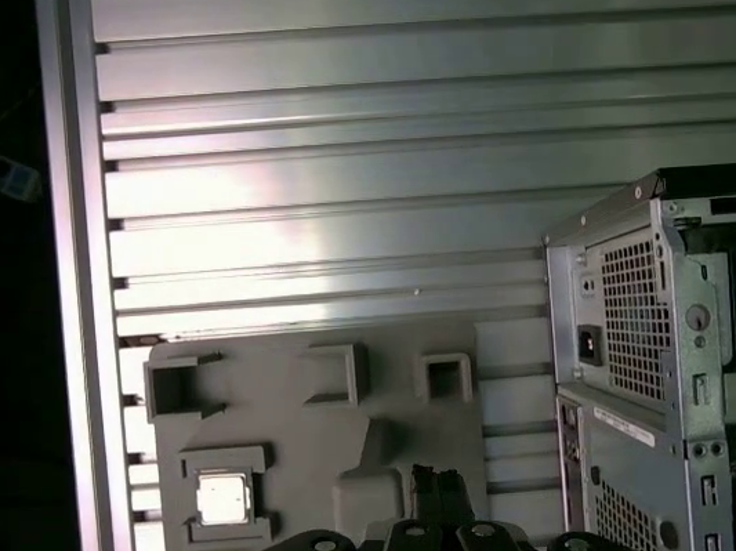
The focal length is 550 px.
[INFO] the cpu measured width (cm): 3.5
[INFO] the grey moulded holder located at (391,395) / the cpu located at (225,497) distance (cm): 12.5
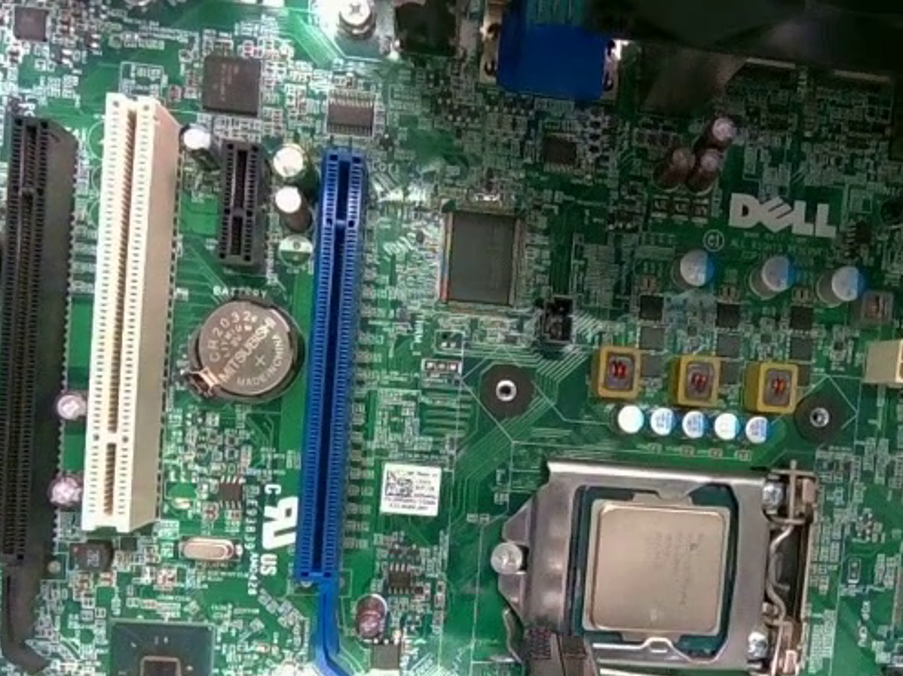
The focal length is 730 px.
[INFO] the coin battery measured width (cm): 2.3
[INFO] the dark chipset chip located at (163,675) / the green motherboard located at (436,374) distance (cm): 9.1
